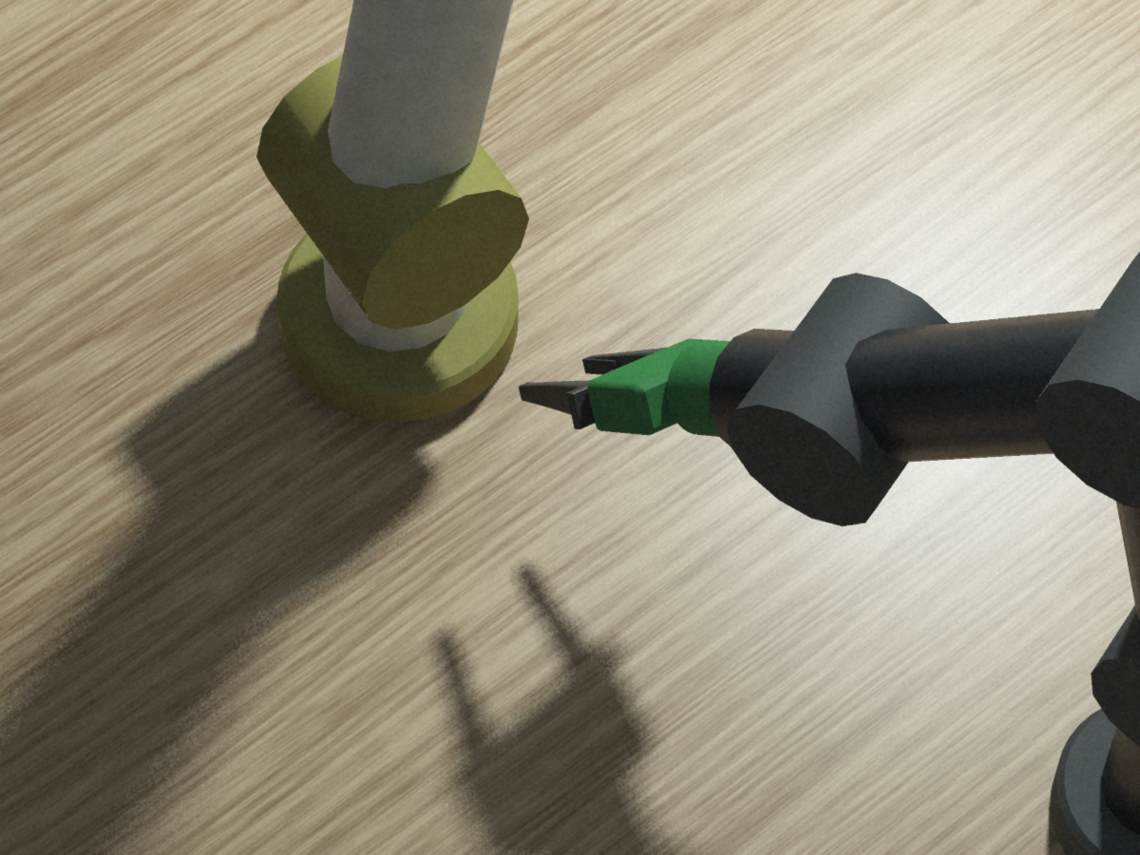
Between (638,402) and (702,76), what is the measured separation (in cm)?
42.3

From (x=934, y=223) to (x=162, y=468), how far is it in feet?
1.64

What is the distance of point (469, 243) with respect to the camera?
6.536ft

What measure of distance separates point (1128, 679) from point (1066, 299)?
0.43m

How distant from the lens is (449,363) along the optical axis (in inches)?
81.97

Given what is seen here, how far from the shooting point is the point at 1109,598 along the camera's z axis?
2.04m

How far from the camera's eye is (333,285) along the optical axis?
6.759 ft

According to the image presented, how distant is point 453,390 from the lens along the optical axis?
2.08 meters

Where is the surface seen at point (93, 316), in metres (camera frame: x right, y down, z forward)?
(-0.288, -0.067, 2.138)

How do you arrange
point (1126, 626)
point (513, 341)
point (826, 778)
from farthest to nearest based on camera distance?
point (513, 341) > point (826, 778) > point (1126, 626)

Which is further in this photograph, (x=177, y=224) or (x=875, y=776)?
(x=177, y=224)

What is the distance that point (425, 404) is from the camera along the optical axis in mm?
2084

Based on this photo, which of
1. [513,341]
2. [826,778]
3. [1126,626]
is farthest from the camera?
[513,341]

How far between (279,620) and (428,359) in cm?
18.1

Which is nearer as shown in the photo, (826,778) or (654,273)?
(826,778)

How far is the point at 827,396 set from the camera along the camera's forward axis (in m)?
1.76

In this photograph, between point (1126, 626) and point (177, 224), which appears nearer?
point (1126, 626)

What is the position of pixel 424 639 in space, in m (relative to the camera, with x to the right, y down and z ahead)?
(-0.083, 0.122, 2.024)

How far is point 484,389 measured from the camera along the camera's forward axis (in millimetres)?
2108

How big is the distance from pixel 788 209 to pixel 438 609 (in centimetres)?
35.4

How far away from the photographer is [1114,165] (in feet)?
7.24

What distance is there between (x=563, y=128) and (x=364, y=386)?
0.25m

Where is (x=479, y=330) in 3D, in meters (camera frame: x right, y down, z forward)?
(-0.054, -0.058, 2.095)
